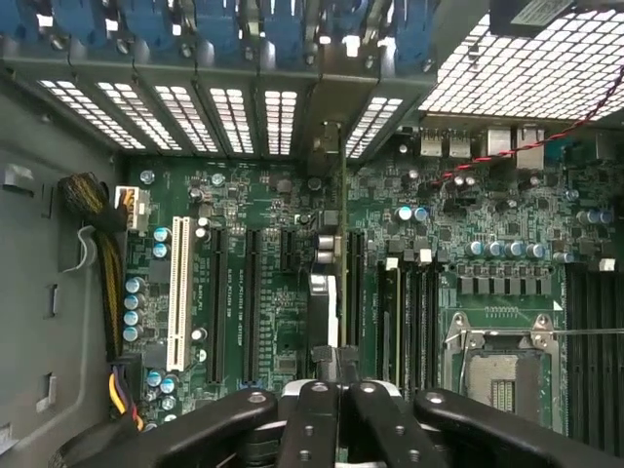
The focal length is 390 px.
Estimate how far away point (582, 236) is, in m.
0.249
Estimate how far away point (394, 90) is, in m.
0.137
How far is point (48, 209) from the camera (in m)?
0.160
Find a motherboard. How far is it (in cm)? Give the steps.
Position in the image: (432, 265)
Endpoints: (127, 281), (569, 286)
Size in pixels = sqrt((569 - 127)^2 + (286 - 281)^2) = 442 px
Real size ≈ 27.4 cm
Depth = focal length * real size / size in pixels = 390 * 27.4 / 442 = 24.2 cm
